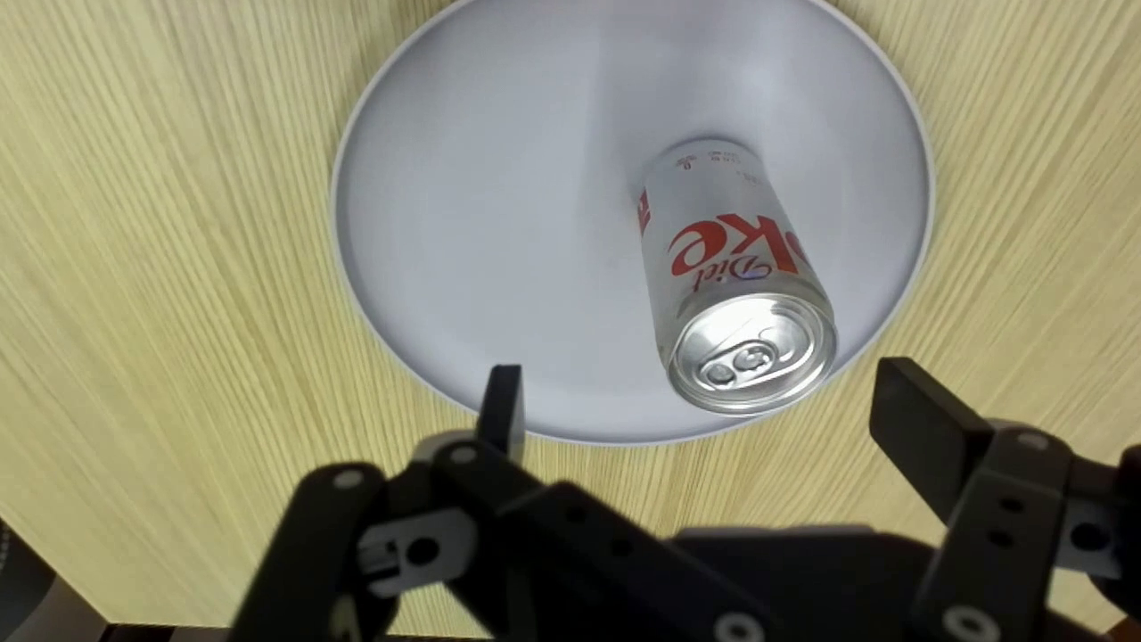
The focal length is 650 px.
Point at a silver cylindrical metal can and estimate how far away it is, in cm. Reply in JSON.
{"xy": [735, 268], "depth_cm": 19.8}
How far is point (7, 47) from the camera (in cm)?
25.6
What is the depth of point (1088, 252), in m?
0.30
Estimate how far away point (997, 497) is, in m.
0.09
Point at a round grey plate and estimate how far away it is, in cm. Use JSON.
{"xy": [481, 223], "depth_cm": 30.1}
